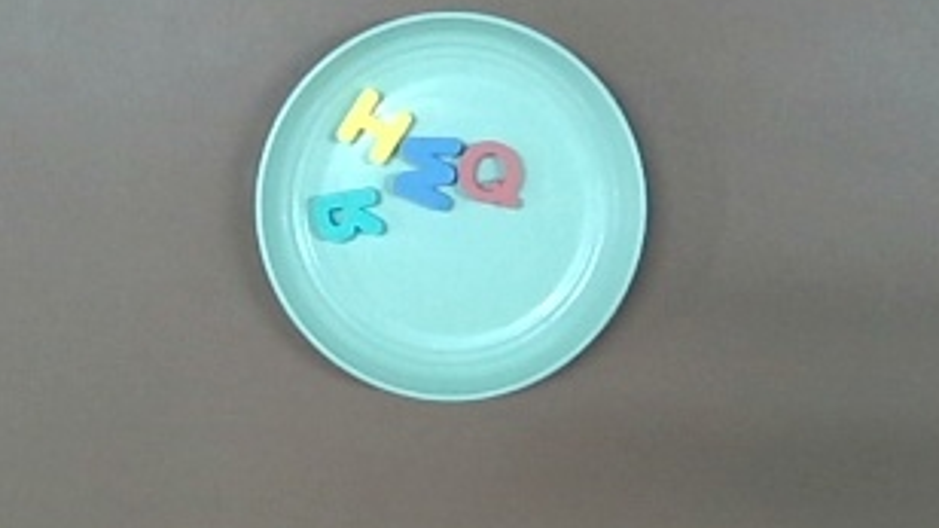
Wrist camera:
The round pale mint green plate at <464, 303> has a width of 0.199 metres.
